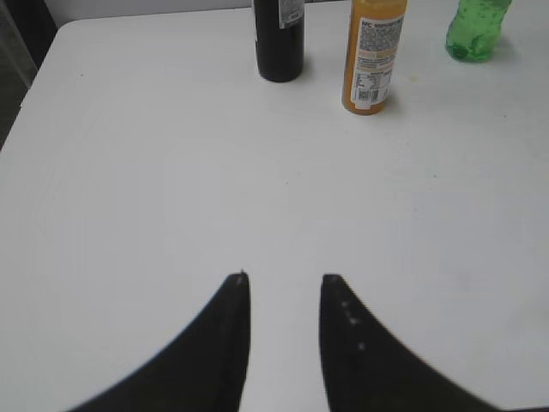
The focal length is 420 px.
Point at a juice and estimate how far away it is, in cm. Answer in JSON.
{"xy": [375, 53], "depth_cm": 41.9}
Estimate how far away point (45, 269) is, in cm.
37.7
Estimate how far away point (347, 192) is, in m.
0.42
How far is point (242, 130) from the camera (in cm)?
47.7
